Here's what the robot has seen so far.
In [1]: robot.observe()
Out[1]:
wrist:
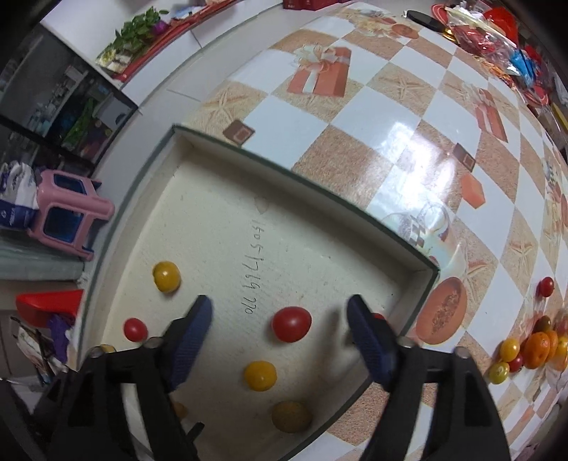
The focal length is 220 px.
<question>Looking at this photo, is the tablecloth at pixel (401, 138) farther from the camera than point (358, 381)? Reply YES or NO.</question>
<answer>YES</answer>
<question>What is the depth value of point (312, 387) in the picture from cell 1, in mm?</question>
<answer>128 mm</answer>
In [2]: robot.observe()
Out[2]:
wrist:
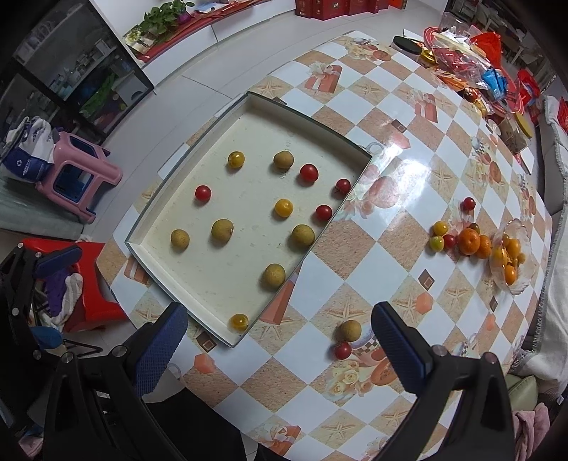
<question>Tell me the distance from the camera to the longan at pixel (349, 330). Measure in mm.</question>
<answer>229 mm</answer>
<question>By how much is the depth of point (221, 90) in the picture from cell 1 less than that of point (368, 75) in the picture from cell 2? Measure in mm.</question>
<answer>130 mm</answer>
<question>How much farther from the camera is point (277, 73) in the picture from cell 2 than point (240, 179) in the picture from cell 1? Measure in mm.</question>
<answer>157 mm</answer>
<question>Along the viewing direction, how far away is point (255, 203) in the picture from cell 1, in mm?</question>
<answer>150 mm</answer>
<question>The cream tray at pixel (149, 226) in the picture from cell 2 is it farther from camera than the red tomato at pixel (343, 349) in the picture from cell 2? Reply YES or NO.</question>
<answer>YES</answer>
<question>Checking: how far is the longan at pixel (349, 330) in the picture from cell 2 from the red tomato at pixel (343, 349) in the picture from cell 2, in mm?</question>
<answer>26 mm</answer>
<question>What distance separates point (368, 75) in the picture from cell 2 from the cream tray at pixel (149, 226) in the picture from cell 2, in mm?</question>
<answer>475 mm</answer>
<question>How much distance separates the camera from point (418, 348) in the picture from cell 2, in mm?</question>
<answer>65 mm</answer>
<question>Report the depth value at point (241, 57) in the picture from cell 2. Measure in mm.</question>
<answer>1031 mm</answer>
